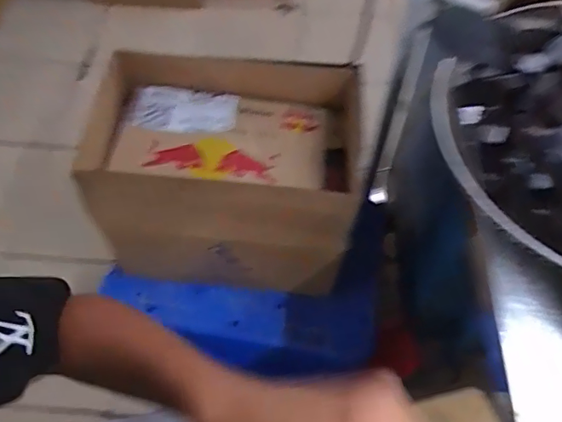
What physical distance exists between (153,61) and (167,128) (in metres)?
0.126

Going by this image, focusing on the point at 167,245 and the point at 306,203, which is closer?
the point at 306,203

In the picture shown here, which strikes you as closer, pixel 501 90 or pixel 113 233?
pixel 501 90

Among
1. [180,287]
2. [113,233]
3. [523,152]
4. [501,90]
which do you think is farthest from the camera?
[180,287]

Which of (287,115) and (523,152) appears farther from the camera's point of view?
(287,115)

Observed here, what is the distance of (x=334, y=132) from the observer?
0.932 metres

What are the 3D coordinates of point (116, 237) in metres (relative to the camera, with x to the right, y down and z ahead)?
(-0.298, 0.049, 0.904)

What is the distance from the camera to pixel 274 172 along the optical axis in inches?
35.76

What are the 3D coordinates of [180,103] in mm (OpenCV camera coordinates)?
(-194, -207, 957)

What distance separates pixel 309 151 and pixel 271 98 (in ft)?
0.468

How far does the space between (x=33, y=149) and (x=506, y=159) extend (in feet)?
5.170

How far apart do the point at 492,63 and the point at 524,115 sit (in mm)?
102

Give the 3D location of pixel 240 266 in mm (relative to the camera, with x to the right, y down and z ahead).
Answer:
(-78, 107, 961)

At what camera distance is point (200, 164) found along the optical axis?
88.7 centimetres

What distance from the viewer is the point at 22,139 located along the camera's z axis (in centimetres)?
166.9

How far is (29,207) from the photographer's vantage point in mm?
925

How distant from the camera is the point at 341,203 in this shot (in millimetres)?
775

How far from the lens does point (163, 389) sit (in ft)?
1.032

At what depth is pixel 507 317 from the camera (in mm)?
514

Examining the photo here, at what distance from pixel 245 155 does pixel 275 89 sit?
5.94 inches

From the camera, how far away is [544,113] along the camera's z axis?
0.510 m

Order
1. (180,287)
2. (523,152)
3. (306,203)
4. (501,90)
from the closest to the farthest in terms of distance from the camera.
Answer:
(523,152), (501,90), (306,203), (180,287)

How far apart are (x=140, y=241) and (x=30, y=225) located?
8.73 inches
